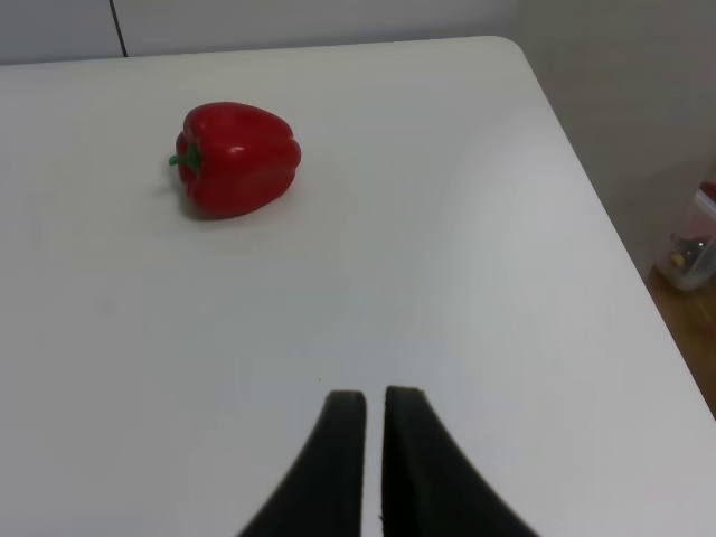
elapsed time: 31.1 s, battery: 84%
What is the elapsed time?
The elapsed time is 31.1 s.

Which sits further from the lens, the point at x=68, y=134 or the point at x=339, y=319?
the point at x=68, y=134

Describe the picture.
A red bell pepper with a green stem lies on a white table, with dark gripper fingers at the bottom edge.

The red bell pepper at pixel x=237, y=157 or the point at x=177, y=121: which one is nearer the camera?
the red bell pepper at pixel x=237, y=157

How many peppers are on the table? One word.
One

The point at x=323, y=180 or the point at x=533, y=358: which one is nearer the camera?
the point at x=533, y=358

